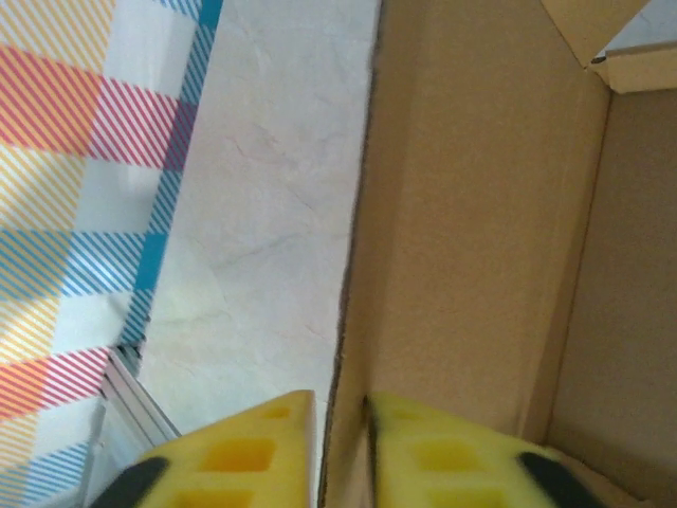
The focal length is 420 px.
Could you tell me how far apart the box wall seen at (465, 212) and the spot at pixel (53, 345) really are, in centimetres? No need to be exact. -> 56 cm
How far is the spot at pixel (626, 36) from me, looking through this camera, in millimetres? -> 213 mm
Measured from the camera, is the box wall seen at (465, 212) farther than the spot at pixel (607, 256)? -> No
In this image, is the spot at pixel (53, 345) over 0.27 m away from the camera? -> Yes
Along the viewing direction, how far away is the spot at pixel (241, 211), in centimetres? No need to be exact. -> 40 cm
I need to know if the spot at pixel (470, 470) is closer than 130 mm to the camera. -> Yes
